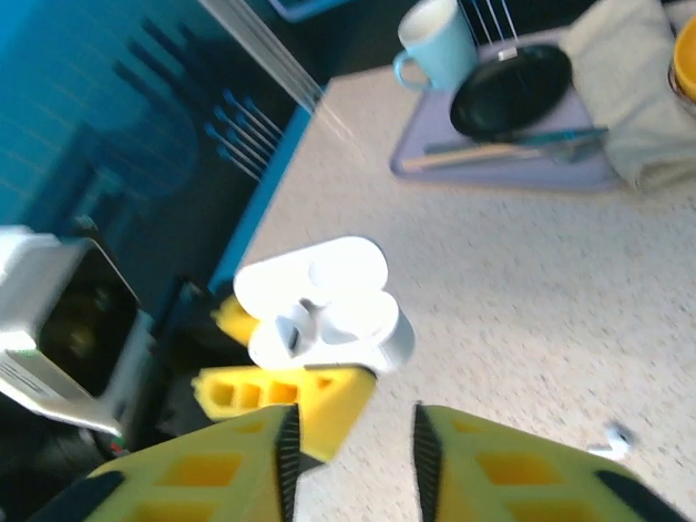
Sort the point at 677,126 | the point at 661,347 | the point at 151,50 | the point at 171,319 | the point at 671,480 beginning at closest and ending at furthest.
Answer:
the point at 171,319 → the point at 671,480 → the point at 661,347 → the point at 677,126 → the point at 151,50

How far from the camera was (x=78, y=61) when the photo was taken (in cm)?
61.5

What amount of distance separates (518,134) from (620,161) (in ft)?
0.440

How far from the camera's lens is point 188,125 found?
2.433 feet

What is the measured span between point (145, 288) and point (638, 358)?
0.680 meters

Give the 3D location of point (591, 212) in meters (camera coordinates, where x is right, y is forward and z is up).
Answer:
(0.243, 0.431, 0.049)

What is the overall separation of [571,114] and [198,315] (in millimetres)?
477

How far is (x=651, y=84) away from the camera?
419 mm

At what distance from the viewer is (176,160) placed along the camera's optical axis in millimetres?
732

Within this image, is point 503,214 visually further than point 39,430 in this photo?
Yes

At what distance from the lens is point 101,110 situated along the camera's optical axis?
2.106ft

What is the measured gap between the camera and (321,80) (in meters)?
0.870

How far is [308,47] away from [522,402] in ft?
2.304

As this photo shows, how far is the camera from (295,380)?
0.153 m

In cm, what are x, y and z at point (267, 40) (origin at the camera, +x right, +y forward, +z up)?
(-14.8, 80.1, 40.8)

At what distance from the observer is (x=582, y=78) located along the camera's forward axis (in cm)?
48.5

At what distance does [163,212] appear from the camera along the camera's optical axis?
0.724 meters

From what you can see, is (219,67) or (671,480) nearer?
(671,480)

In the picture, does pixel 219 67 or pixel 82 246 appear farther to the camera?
pixel 219 67

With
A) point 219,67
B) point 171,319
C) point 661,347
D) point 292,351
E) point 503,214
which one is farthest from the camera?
point 219,67

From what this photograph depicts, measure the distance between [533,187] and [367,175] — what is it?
10.10 inches

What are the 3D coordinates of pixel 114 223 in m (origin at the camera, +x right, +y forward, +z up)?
(-0.362, 0.672, 0.058)

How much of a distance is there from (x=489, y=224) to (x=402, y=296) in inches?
5.12
